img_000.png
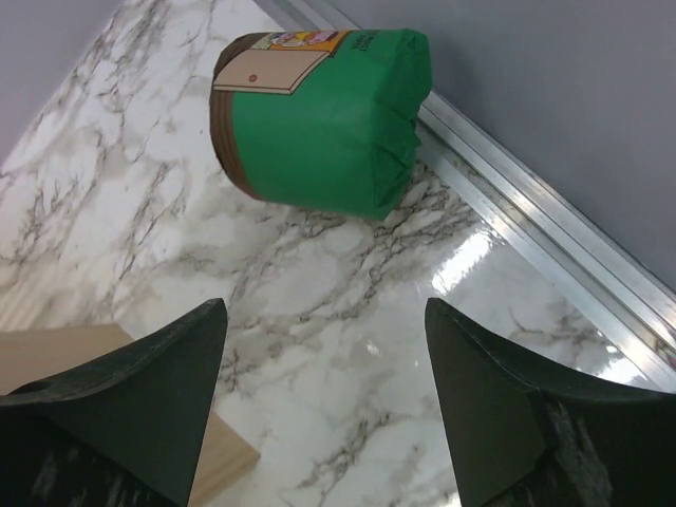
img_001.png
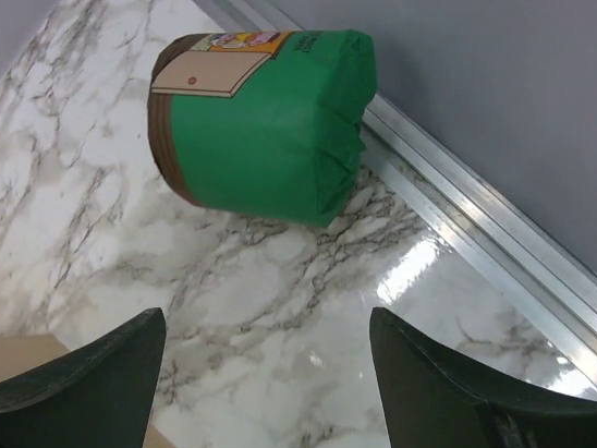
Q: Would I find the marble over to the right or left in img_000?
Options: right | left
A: left
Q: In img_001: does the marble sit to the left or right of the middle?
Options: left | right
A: left
